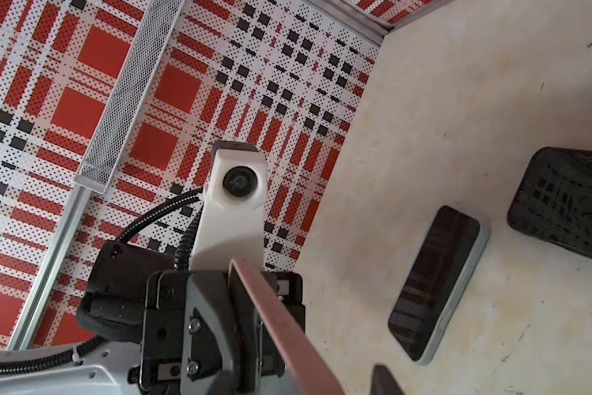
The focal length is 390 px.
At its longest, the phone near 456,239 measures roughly 14 centimetres.
